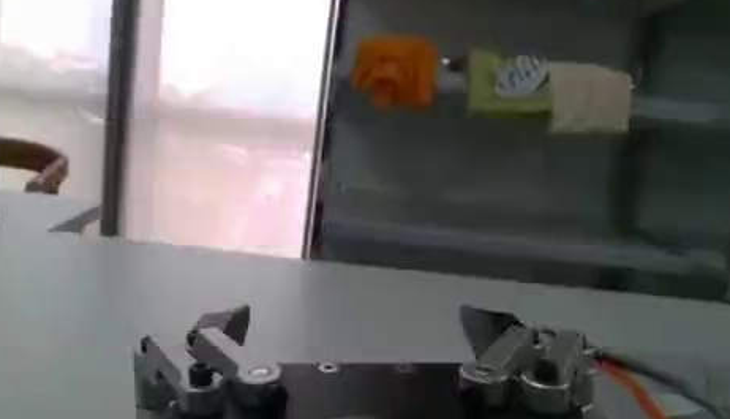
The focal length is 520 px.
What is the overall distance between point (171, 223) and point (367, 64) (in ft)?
3.255

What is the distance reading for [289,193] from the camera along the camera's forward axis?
69.11 inches

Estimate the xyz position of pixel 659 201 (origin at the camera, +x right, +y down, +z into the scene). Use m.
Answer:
(0.794, -0.023, 1.471)

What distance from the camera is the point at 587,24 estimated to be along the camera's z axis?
157.8 cm

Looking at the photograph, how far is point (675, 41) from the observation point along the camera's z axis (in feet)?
4.784

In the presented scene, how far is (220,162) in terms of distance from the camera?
5.679 ft

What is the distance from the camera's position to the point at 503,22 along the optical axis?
1.551m

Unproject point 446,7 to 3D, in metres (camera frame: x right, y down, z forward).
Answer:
(0.235, -0.593, 1.525)

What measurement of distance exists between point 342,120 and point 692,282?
987 millimetres

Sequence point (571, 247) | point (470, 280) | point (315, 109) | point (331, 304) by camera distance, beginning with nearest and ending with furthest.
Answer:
point (331, 304) → point (470, 280) → point (571, 247) → point (315, 109)

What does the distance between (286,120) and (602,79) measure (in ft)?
3.093

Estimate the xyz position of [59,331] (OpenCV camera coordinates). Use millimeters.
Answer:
(-242, 96, 397)

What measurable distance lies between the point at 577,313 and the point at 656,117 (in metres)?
0.842

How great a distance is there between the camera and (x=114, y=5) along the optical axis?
161.9 cm

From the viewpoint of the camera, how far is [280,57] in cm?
167.7

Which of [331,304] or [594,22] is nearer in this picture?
[331,304]

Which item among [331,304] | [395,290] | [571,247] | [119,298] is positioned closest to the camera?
[119,298]

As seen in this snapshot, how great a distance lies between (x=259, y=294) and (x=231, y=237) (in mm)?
1294

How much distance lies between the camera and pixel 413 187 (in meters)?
1.593

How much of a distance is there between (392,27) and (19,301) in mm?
1305

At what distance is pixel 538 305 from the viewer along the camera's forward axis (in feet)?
2.066

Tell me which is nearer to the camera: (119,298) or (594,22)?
(119,298)

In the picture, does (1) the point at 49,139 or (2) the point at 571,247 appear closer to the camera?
(2) the point at 571,247
